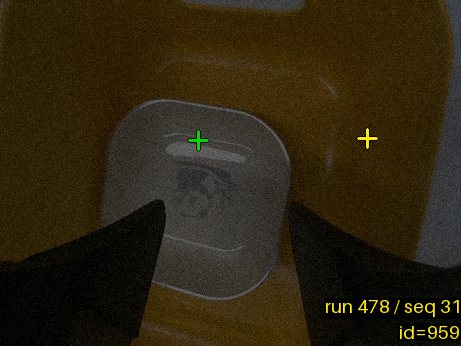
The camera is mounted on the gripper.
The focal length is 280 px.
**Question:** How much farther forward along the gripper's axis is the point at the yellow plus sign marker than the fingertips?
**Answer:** Approx. 0.051 meters

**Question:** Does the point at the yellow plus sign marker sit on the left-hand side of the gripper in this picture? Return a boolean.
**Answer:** False

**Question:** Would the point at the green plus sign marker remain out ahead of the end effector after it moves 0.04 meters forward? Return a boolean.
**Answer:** True

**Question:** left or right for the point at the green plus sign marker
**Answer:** Left

